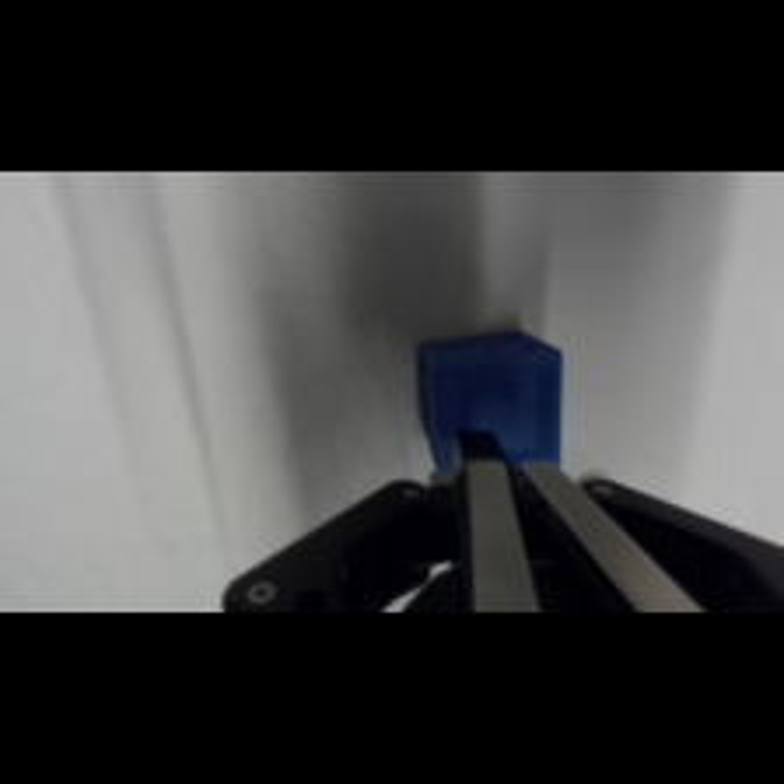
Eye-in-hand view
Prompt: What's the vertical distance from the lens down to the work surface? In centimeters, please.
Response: 21.9 cm

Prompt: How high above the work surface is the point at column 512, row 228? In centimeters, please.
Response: 0.0 cm

